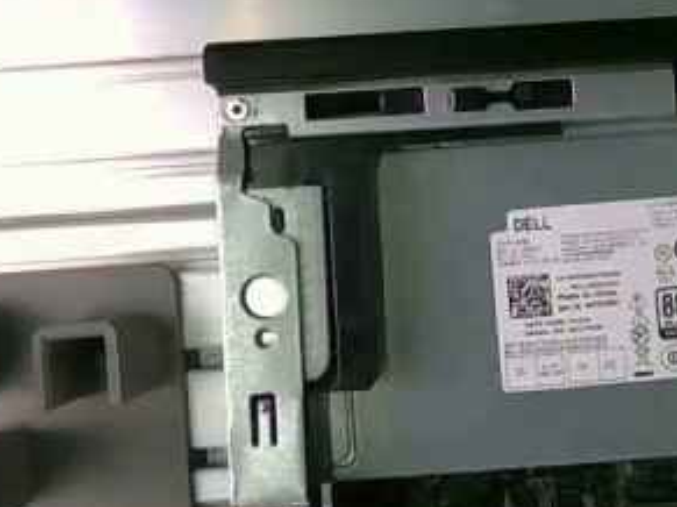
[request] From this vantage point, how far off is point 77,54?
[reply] ~39.2 centimetres.
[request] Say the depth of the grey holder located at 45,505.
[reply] ~39.5 centimetres.
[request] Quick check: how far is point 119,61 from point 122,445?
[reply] ~15.5 centimetres.
